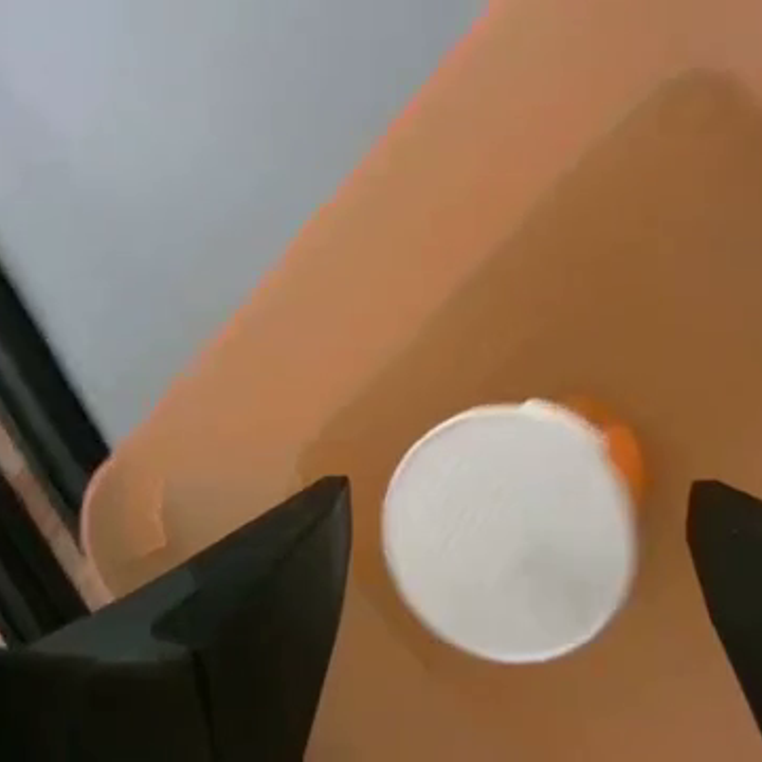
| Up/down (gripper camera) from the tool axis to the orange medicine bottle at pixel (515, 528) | Down. |
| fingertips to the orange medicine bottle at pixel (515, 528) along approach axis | 12 millimeters. |
